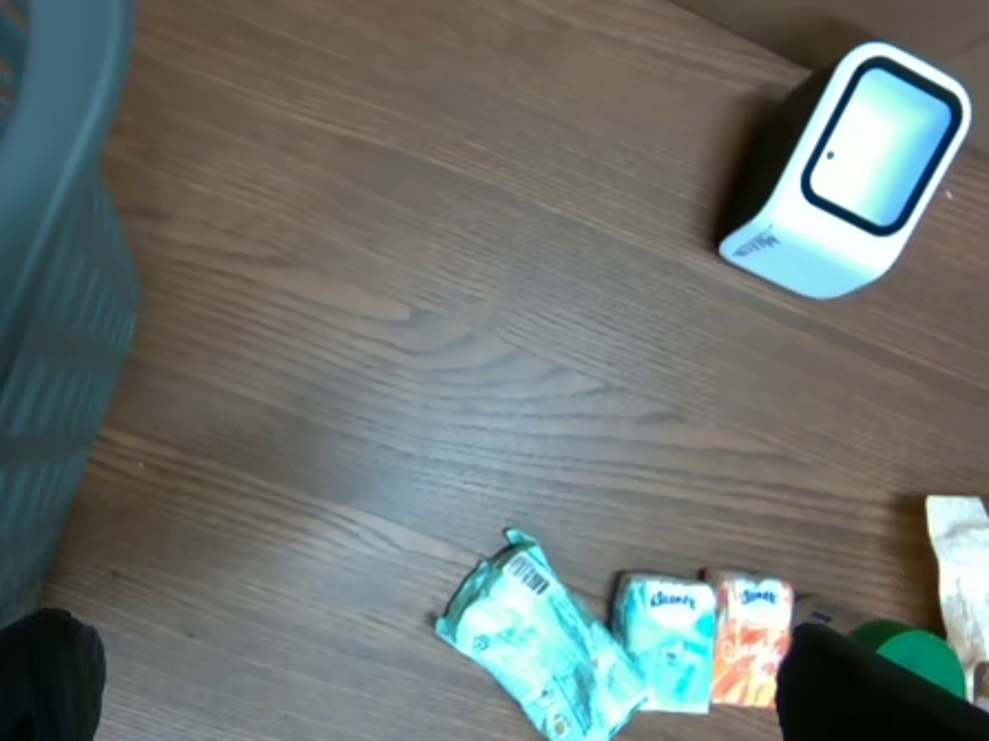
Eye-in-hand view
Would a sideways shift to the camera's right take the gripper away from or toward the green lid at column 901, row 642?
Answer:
toward
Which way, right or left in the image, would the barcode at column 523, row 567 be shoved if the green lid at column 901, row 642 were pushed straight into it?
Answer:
left
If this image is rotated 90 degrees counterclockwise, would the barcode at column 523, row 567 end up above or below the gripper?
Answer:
above
